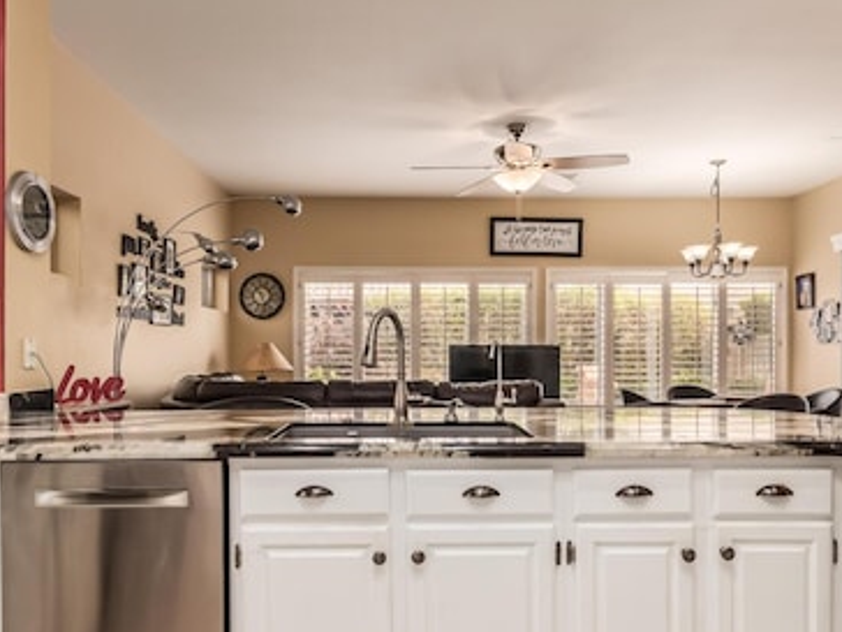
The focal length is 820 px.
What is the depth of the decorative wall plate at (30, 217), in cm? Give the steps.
Opposite edges: (30, 171), (30, 253)
Physical size ~ 29.7 cm
Size in the image = 253 - 171 = 82 px
Distance from the camera = focal length * physical size / size in the image = 820 * 29.7 / 82 = 297.0 cm
